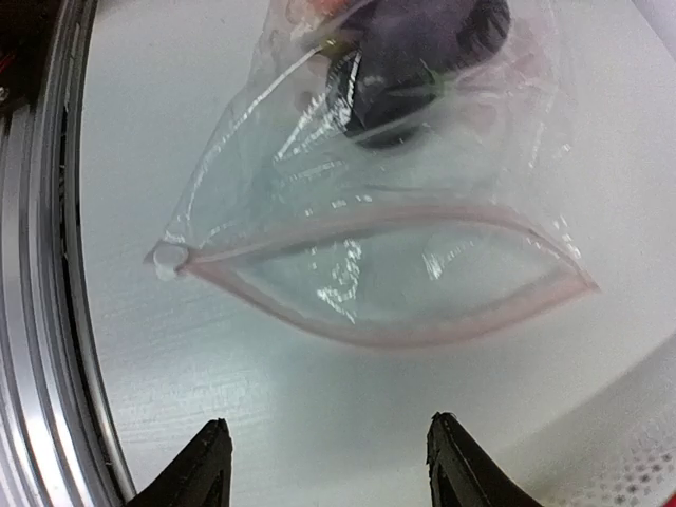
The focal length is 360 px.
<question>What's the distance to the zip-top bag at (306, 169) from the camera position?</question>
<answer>223 millimetres</answer>
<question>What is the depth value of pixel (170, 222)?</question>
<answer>211 millimetres</answer>
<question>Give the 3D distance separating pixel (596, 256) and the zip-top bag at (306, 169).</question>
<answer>218 millimetres</answer>
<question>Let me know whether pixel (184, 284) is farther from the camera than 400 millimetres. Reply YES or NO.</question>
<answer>NO</answer>
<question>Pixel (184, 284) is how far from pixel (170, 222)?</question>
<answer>41 millimetres</answer>
